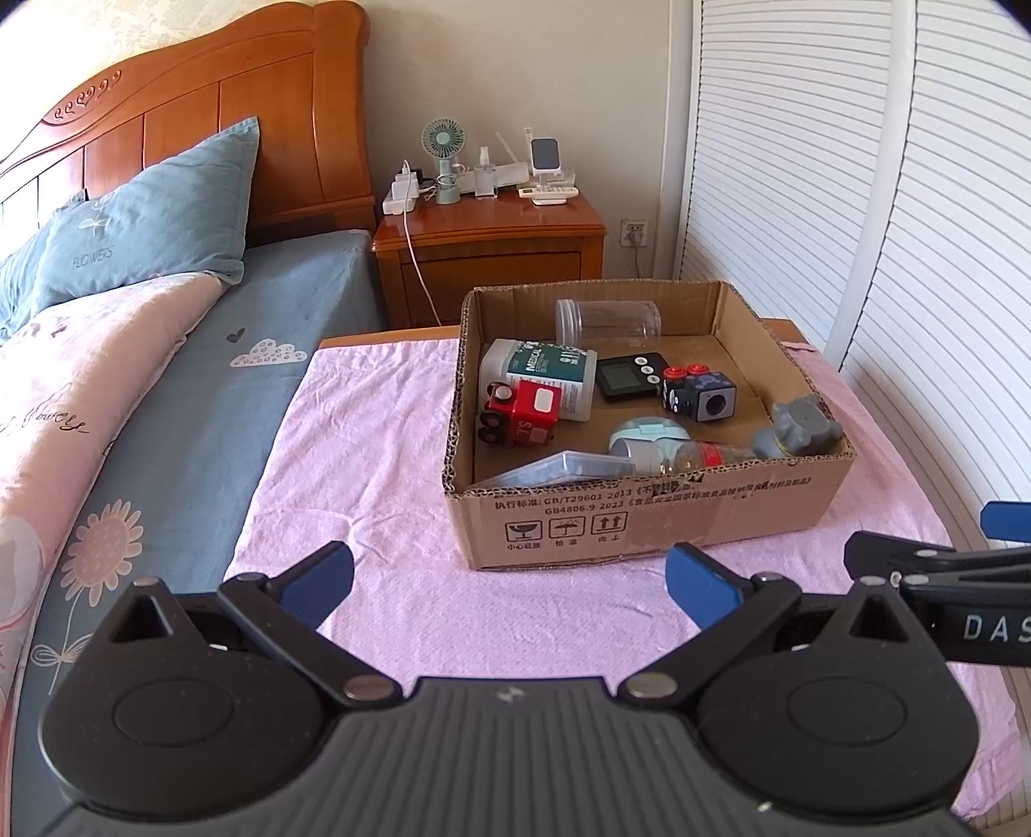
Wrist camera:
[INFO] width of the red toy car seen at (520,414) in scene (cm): 4.8
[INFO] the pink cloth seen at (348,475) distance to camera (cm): 35.9
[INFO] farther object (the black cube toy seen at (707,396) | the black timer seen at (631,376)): black timer
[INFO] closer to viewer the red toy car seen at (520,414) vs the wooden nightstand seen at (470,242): red toy car
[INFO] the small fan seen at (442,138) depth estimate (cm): 93.7
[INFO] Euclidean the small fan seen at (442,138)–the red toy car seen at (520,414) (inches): 36.5
